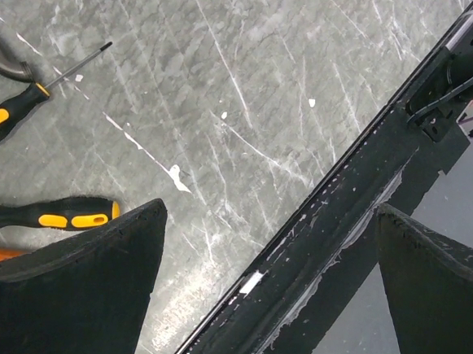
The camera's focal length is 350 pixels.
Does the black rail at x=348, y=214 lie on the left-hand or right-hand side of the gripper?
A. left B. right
B. right
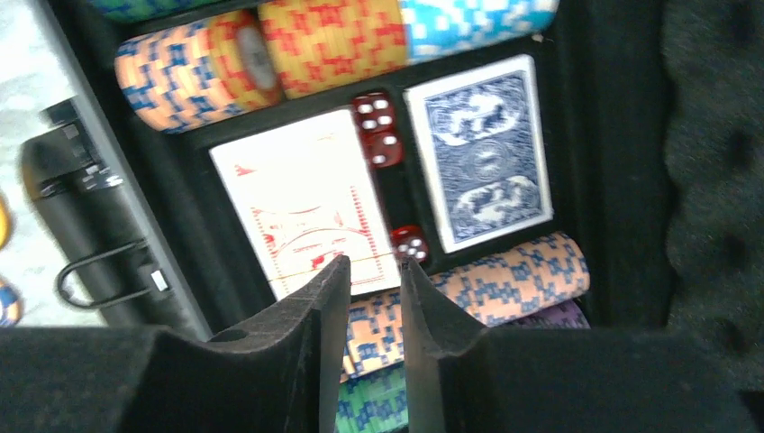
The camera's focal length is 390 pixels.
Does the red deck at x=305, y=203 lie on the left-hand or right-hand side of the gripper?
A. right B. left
B. left
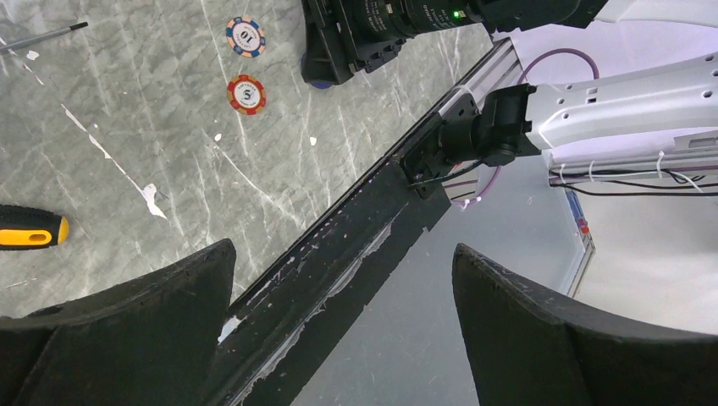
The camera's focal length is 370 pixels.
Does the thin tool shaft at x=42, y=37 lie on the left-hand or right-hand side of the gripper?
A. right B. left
B. left
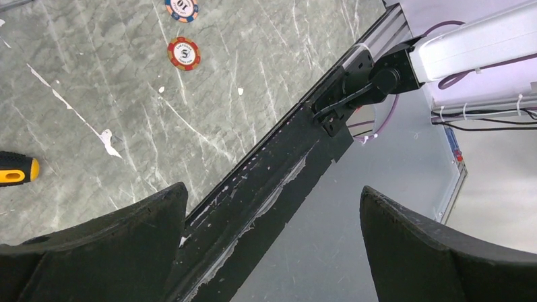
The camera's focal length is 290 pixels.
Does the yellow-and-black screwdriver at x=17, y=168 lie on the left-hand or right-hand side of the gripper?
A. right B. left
B. left
